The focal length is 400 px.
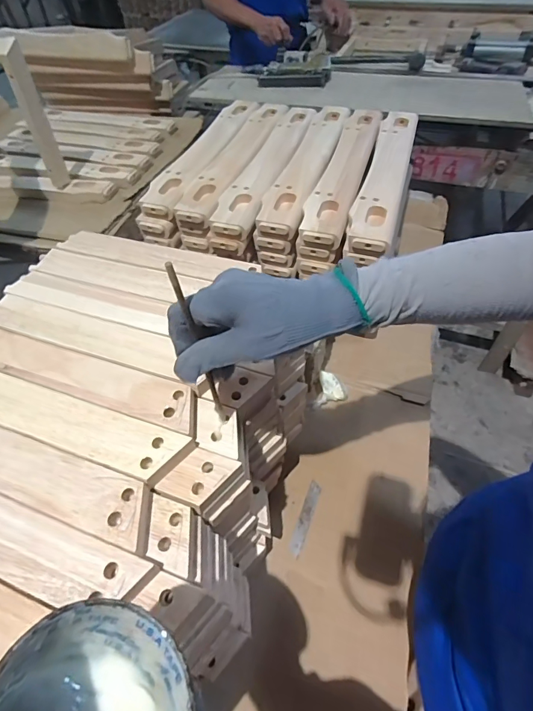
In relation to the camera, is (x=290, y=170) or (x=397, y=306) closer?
(x=397, y=306)

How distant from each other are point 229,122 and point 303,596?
926 mm

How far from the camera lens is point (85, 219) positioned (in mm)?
889

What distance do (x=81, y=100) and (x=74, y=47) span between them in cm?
21.7

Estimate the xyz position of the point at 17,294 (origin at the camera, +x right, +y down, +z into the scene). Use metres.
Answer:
(-0.303, -0.077, 0.472)

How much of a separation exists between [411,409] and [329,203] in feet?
1.213

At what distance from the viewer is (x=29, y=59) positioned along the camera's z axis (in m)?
1.209

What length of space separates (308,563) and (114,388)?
14.10 inches

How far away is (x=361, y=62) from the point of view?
1.177 meters

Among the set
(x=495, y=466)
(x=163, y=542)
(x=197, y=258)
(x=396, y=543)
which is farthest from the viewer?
(x=495, y=466)

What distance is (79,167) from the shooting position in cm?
99.3

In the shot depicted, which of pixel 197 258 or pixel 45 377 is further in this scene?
pixel 197 258

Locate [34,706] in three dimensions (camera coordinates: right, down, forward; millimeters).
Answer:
(-101, 150, 194)

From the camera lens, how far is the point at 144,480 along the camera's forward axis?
0.329 meters

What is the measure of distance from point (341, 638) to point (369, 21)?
6.998ft

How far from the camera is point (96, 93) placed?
132.4 centimetres

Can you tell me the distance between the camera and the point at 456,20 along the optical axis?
1.462m

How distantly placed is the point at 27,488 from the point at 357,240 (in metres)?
0.494

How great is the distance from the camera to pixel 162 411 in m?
0.362

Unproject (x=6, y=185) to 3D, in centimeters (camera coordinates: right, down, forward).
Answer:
(-68.8, -45.4, 99.2)

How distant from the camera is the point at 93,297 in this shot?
0.459 meters

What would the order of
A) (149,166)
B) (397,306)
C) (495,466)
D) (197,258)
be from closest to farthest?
1. (397,306)
2. (197,258)
3. (149,166)
4. (495,466)

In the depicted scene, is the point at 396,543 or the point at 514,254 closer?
the point at 514,254
